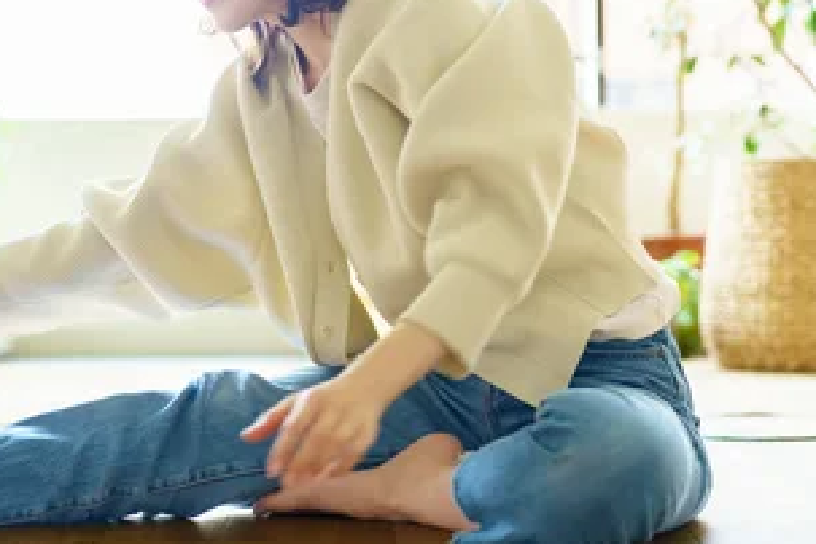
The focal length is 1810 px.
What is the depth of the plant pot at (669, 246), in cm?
439.5
